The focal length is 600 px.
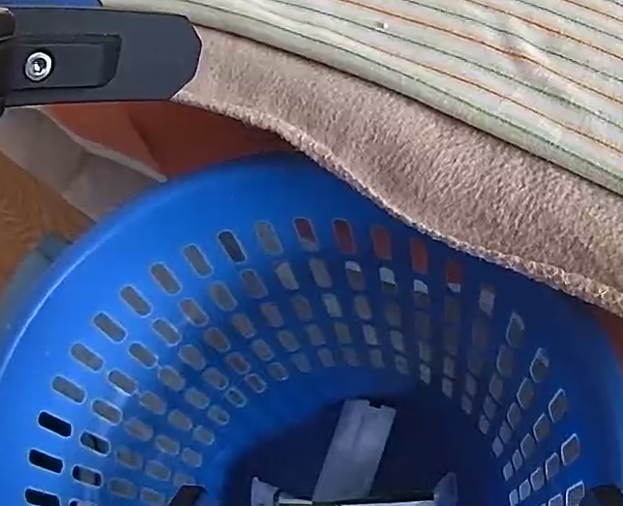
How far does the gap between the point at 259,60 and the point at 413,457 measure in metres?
0.298

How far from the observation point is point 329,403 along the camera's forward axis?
1.383ft

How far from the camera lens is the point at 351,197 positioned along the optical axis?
23.8 cm

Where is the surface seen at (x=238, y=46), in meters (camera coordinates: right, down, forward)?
(-0.025, -0.068, 0.189)

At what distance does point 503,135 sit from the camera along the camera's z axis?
0.488 ft

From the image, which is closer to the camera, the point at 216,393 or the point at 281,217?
the point at 281,217

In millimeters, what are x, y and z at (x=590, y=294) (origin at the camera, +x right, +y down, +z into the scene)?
(66, 9, 130)

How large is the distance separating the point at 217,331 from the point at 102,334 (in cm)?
7.1

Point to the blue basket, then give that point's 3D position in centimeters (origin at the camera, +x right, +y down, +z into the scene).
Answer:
(44,372), at (-11.9, 4.8, 24.0)

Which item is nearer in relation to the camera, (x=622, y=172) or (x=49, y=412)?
(x=622, y=172)

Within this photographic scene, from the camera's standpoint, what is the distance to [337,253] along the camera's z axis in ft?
0.899

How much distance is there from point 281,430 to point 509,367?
0.216 meters

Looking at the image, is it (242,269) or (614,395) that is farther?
(242,269)

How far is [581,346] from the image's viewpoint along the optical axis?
0.171 metres

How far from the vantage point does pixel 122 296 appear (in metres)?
0.261

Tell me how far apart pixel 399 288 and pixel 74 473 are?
0.181 meters

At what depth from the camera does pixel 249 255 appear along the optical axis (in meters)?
0.278

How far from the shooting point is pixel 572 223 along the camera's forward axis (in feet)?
0.446
